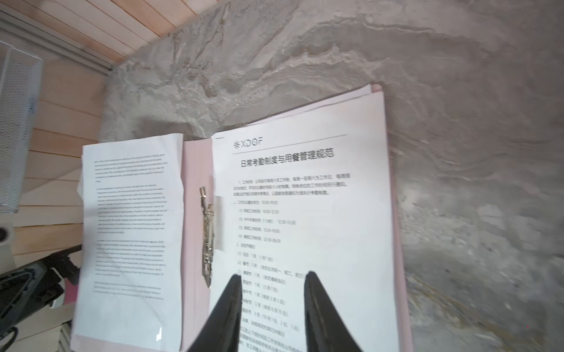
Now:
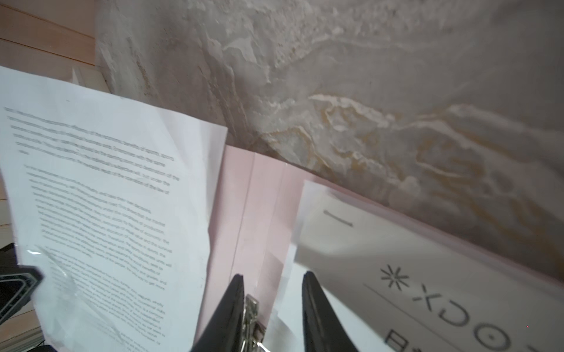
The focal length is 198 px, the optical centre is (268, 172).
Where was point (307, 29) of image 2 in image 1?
[228, 106]
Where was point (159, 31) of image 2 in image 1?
[158, 121]
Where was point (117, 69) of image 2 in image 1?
hidden
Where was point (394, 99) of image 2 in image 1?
[256, 119]
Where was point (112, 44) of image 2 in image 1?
[117, 138]
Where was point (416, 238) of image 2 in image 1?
[268, 152]
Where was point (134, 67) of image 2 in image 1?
hidden
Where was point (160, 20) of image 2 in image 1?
[159, 116]
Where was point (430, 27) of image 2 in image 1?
[259, 99]
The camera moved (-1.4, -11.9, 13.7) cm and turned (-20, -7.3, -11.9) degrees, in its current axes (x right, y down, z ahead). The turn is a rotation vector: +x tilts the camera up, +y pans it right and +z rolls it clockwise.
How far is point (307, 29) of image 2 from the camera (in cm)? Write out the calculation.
In image 1: (228, 106)
Lens distortion: small, but non-square pixels can throw off triangulation
Depth by eye ≈ 10.4 cm
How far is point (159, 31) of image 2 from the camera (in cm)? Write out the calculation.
In image 1: (158, 121)
Lens distortion: small, but non-square pixels can throw off triangulation
Depth by eye ≈ 21.5 cm
